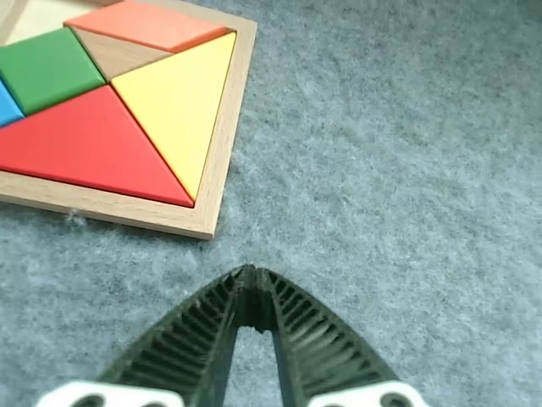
What's the depth to the spot at x=201, y=154?

16.8 cm.

Compute the depth difference, the spot at x=511, y=268 minus the spot at x=140, y=361.

11.1 cm.

Please determine how far apart the spot at x=509, y=45 and the spot at x=511, y=268 are.

16.0 cm.

